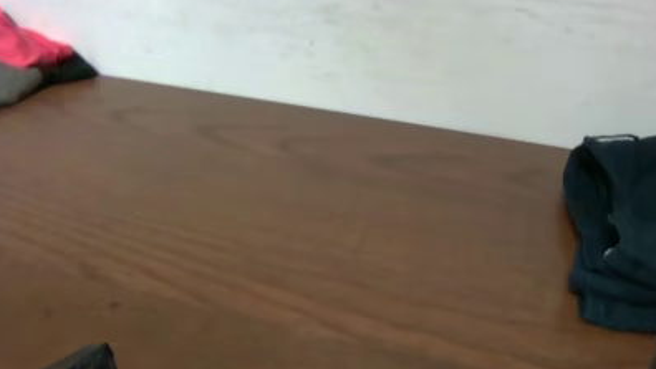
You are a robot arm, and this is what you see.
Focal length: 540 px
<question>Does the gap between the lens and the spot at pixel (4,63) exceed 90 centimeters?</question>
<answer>No</answer>
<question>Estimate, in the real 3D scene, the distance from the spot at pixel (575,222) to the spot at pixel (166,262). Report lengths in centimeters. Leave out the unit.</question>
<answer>32.3</answer>
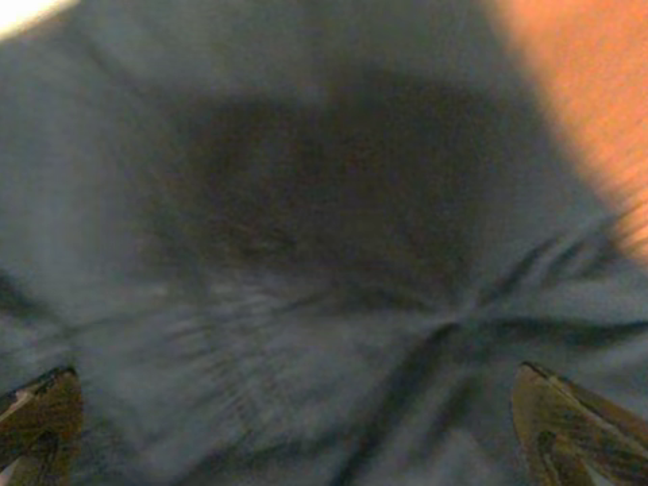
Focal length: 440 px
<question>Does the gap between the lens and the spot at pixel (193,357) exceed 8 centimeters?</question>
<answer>Yes</answer>
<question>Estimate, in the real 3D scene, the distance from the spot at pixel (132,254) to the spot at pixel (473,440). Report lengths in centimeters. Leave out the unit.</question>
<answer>16.4</answer>
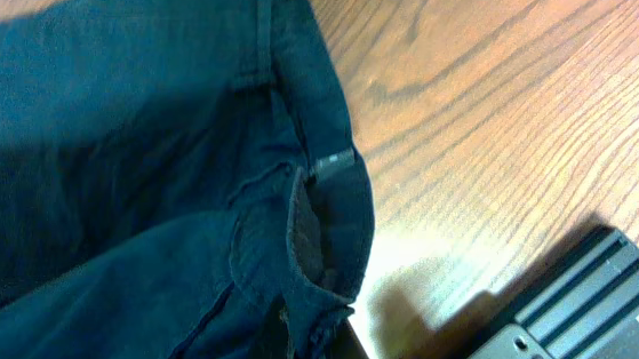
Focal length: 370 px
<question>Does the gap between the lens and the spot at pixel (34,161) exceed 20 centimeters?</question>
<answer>Yes</answer>
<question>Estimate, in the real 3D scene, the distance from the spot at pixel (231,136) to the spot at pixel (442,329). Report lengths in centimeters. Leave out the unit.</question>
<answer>24.1</answer>
